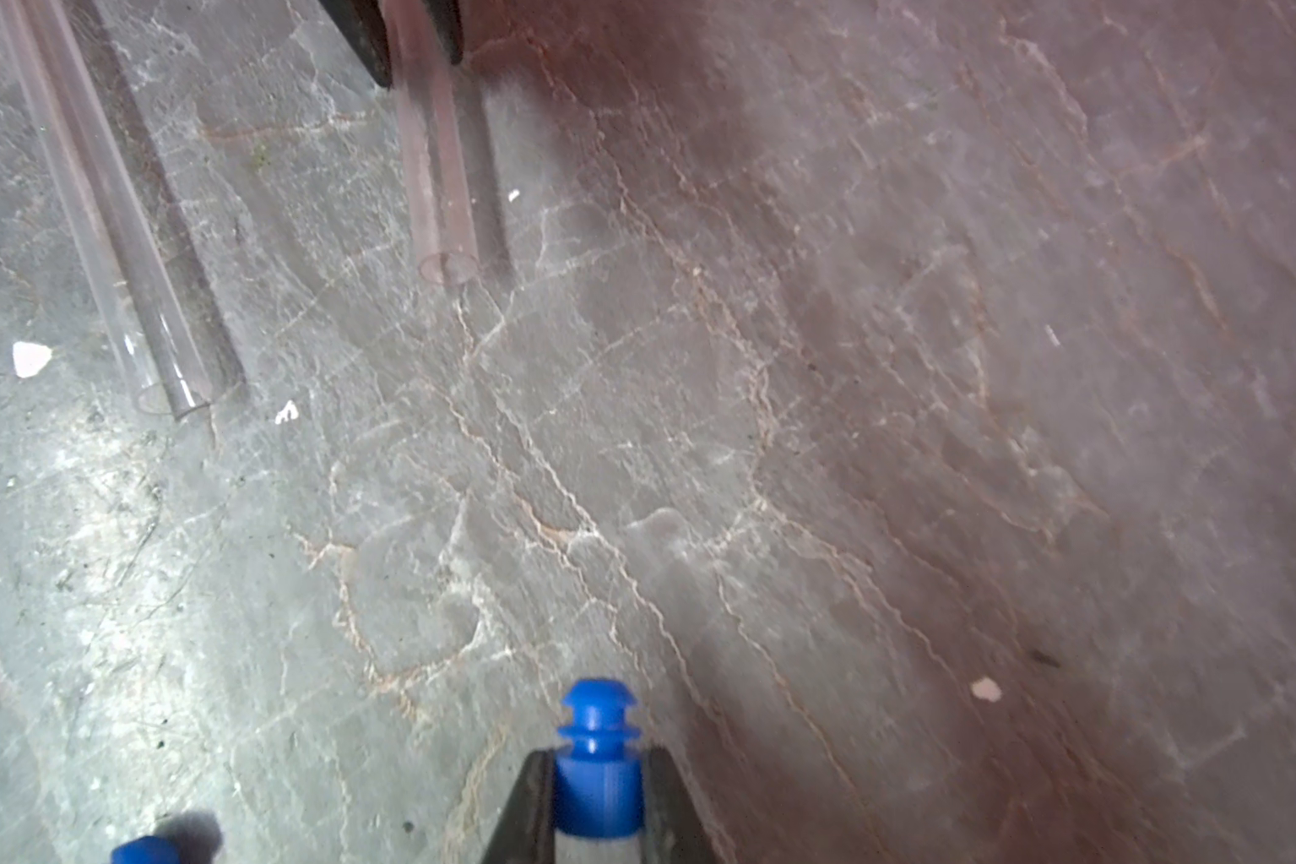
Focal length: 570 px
1. The blue stopper at (595,766) — how wide is it in reality in centimeters?
1.3 cm wide.
